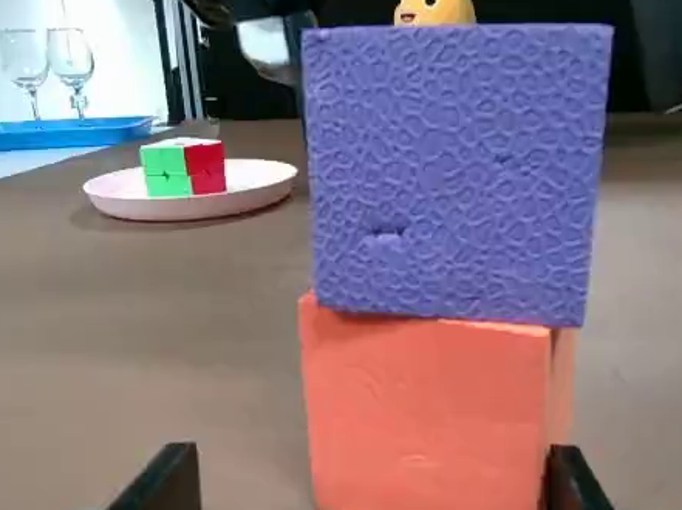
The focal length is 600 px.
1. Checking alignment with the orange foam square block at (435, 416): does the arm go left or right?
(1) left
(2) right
2
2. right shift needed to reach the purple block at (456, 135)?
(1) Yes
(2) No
1
